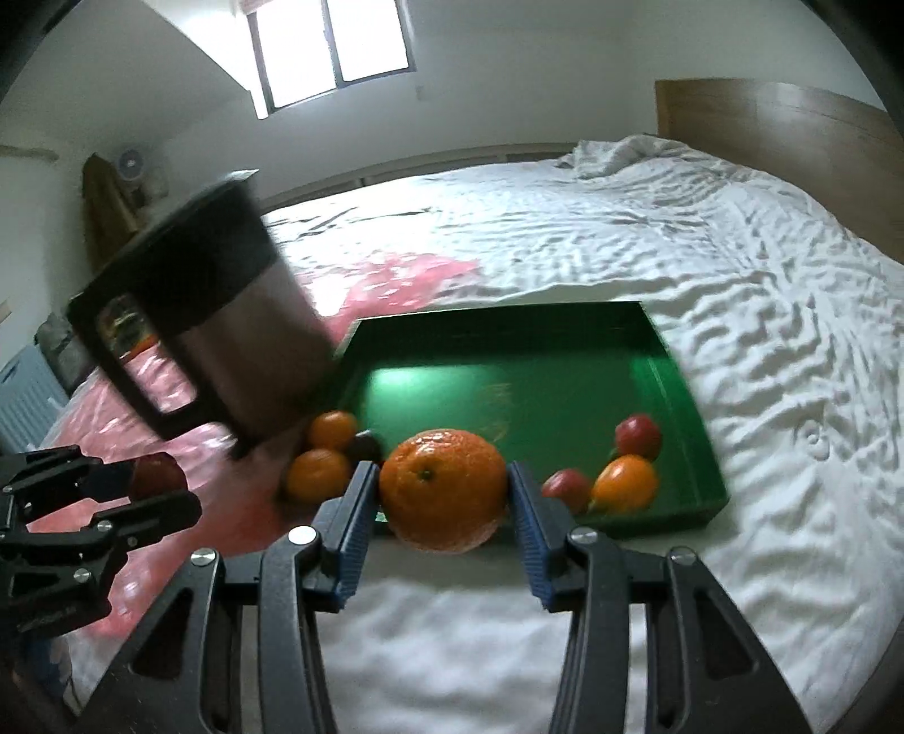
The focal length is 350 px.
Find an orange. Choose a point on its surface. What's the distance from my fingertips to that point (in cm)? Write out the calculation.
Where the fingertips would meet: pixel (444, 474), depth ≈ 12.9 cm
Orange: pixel (444, 485), depth ≈ 9.9 cm
Ahead = object depth - fingertip depth = 9.9 - 12.9 = -3.0 cm
Right of the fingertips ≈ 0.0 cm
Down from the fingertips ≈ -0.5 cm
Straight-line distance = √(ahead² + right² + down²) = √((-3.0)² + 0.0² + (-0.5)²) = 3.0 cm
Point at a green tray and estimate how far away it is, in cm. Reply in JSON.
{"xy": [544, 380], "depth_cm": 29.0}
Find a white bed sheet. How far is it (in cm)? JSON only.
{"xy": [735, 311], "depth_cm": 28.2}
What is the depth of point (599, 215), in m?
0.572
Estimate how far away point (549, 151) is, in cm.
156.9
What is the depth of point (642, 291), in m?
0.353
